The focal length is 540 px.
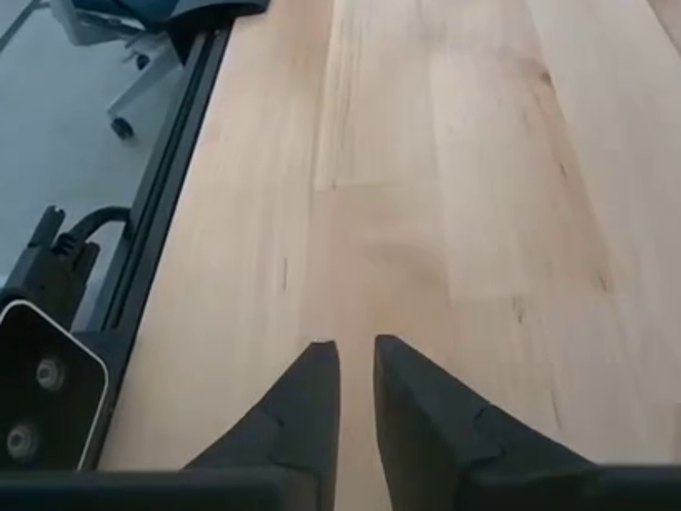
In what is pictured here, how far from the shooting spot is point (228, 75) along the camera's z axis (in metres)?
0.274

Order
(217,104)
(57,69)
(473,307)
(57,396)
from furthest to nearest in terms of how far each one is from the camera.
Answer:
(57,69), (217,104), (473,307), (57,396)

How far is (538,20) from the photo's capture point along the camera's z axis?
249 millimetres

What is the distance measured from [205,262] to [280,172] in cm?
5.0

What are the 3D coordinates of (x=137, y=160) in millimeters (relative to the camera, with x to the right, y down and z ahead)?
(-594, -277, 1544)

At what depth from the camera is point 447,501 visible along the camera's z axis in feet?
0.221

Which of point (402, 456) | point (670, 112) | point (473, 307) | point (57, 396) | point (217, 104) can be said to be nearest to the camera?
point (402, 456)

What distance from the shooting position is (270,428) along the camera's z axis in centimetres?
6.6

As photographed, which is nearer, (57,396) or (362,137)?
(57,396)

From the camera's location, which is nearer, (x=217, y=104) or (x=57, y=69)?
(x=217, y=104)

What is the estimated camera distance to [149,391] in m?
0.166

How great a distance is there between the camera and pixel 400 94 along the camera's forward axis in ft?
0.772

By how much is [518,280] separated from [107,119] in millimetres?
1796

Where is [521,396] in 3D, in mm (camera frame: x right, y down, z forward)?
(48, 37, 145)

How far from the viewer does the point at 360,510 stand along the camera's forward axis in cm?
13.4

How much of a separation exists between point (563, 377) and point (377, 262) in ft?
0.217

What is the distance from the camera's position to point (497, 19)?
257 mm

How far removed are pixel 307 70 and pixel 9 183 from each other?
1688 mm

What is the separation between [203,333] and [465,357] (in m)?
0.083

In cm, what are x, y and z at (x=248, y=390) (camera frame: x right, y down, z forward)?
(-2.8, 4.1, 16.1)

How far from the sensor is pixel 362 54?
0.855 feet

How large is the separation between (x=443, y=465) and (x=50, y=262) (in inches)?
5.39

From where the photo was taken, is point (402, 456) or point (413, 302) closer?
point (402, 456)
